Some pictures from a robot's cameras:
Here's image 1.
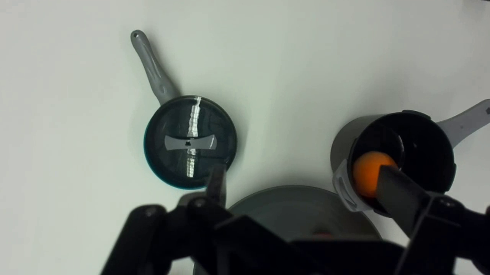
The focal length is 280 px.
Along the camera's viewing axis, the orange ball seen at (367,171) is 33.2 centimetres out.
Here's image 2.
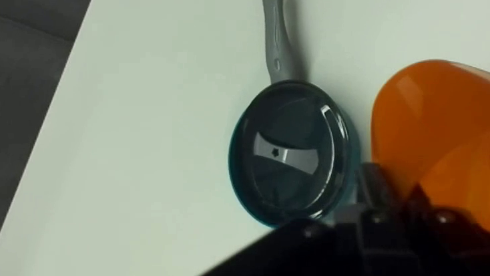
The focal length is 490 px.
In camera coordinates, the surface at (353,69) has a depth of 39.3 centimetres.
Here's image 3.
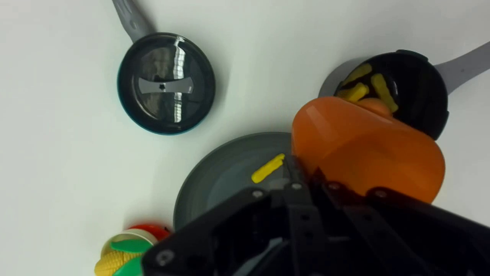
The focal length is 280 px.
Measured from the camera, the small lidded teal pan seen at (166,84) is 32.5 centimetres away.
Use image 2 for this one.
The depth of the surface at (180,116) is 49.6 centimetres.
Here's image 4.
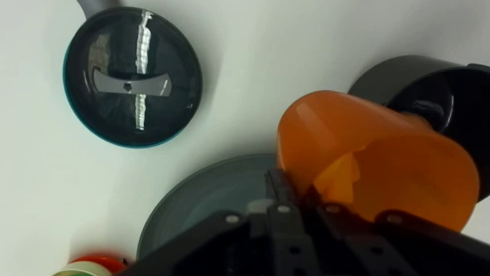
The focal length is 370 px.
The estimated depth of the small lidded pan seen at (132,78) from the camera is 30.1 centimetres.
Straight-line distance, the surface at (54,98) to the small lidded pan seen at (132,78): 8.9 centimetres.
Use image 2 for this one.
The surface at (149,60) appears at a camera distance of 53.1 centimetres.
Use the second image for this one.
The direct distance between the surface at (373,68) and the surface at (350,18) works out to 4.9 centimetres.
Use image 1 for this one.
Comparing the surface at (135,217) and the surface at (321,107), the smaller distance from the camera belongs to the surface at (135,217).
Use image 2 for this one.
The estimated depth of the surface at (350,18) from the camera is 40.1 centimetres.
